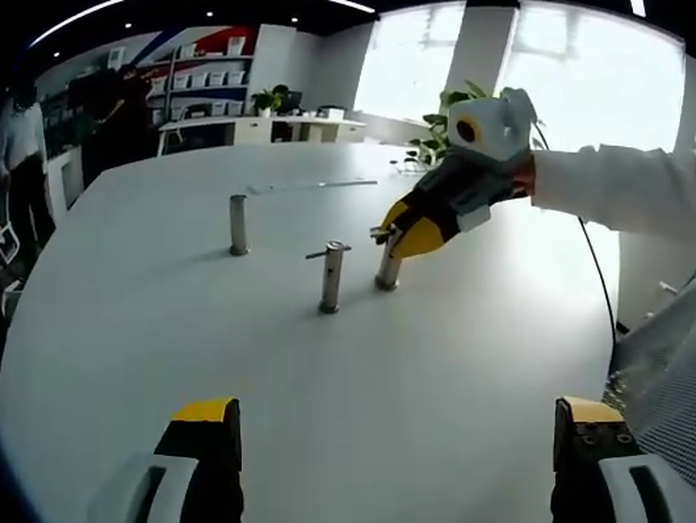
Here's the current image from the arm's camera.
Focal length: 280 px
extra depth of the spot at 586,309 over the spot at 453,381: 0.11 meters
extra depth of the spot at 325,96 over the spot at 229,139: 1.93 meters
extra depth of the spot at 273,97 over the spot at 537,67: 1.17 meters
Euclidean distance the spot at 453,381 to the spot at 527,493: 0.11 meters
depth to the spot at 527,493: 0.10 meters
